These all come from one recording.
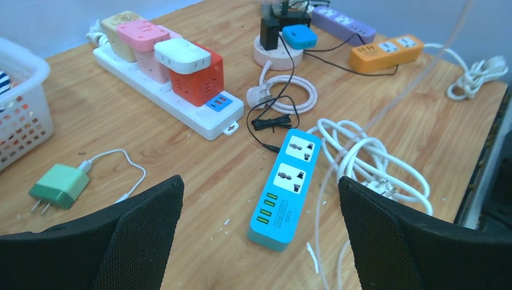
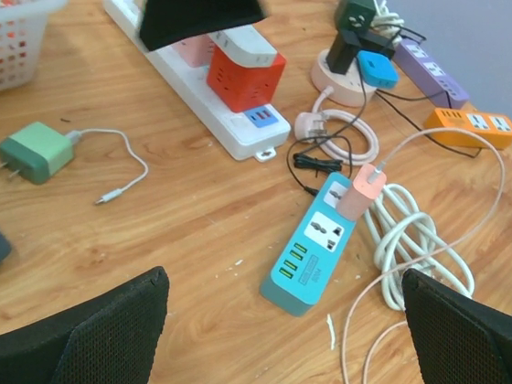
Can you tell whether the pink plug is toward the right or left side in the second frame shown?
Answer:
right
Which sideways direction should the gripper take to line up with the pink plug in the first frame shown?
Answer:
left
